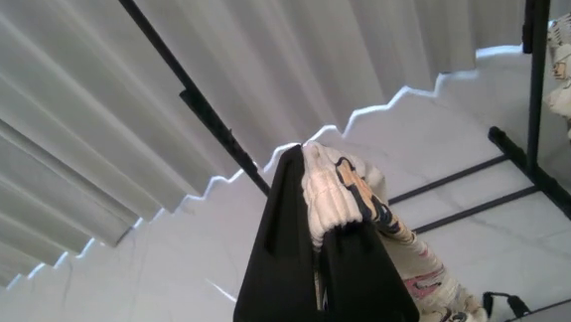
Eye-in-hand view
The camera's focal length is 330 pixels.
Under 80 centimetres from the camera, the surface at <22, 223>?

Nope

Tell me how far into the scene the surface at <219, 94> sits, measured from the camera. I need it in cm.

132 centimetres

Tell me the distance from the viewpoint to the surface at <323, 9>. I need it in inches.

47 inches

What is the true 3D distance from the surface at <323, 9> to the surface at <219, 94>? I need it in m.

0.51 metres

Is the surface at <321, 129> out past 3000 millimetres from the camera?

Nope

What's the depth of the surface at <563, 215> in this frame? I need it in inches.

35 inches

